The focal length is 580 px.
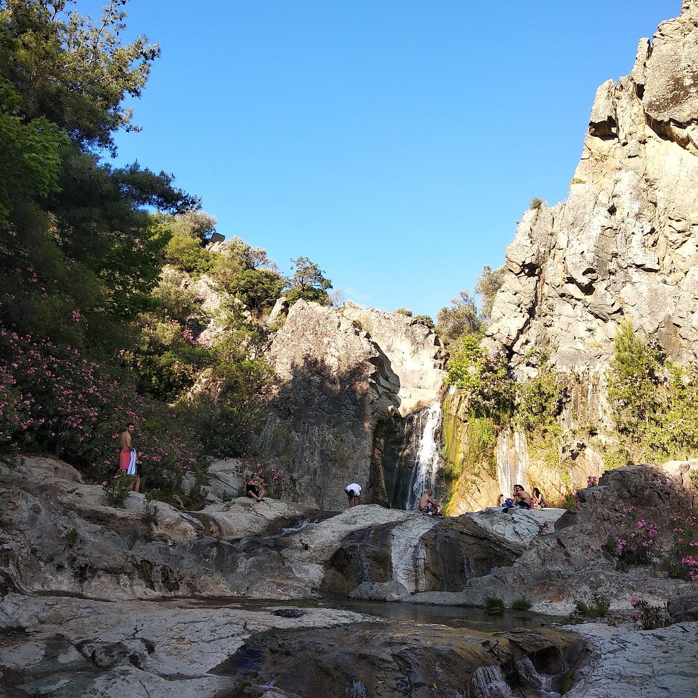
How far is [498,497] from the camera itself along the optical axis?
22.2 m

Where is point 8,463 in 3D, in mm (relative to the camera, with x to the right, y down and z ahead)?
(-6330, 2135, 10742)

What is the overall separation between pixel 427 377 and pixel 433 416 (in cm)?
519

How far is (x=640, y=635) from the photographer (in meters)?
6.43

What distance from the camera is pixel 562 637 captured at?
22.1 feet

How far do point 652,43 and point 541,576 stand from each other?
23143 millimetres

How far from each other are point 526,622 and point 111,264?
14.1m

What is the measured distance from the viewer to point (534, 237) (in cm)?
2600

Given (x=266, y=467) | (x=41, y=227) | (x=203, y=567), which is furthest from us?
(x=266, y=467)

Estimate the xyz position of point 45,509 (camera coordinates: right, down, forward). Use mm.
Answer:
(-4301, 2281, 8195)

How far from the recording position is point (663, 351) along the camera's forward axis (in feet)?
69.6

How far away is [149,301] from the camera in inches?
674

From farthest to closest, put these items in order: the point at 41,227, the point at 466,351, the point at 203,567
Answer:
the point at 466,351 > the point at 41,227 > the point at 203,567

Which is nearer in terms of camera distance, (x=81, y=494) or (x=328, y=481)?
(x=81, y=494)

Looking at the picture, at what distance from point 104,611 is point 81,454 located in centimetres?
769

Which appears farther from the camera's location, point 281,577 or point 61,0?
point 61,0

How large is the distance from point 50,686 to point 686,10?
29513 mm

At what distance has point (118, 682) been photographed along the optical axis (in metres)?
4.72

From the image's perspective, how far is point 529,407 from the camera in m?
22.8

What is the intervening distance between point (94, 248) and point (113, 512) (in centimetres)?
780

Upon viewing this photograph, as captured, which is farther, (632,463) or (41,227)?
(632,463)

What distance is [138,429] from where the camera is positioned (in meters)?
14.9

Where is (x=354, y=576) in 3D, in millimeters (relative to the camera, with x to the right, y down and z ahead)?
(110, 4510, 11477)
